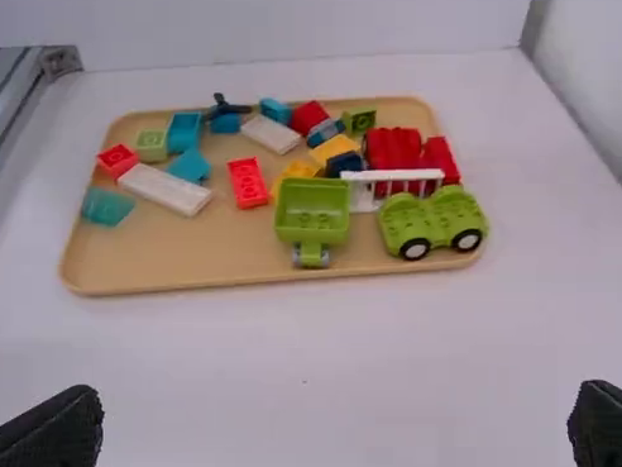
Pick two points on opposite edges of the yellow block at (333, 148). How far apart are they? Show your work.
Real span ≈ 5.0 cm
Edge pixels: (312, 157), (355, 141)
Span in pixels = sqrt((355 - 312)^2 + (157 - 141)^2) = 46 px
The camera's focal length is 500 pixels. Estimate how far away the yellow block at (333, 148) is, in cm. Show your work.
Distance = focal length * real span / span in pixels = 500 * 5.0 / 46 = 54.3 cm
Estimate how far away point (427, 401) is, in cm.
36.1
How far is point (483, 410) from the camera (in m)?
0.357
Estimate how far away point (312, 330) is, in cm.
40.2
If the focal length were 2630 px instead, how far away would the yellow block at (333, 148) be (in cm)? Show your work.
Distance = focal length * real span / span in pixels = 2630 * 5.0 / 46 = 285.9 cm
